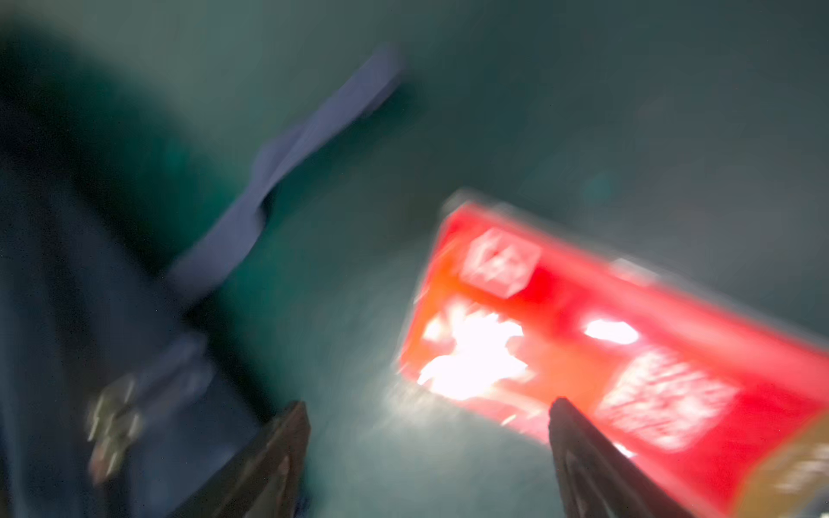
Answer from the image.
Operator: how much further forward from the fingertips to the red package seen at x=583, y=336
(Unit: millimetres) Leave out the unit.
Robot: 30
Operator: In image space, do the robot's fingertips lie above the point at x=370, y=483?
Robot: yes
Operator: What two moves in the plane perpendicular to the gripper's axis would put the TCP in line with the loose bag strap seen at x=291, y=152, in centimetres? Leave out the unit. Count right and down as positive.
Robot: (-6.1, -6.5)
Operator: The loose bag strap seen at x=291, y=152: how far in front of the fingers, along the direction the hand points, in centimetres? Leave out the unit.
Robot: 8.3
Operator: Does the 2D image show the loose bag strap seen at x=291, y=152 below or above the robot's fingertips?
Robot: above
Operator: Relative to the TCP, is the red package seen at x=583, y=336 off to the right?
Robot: yes
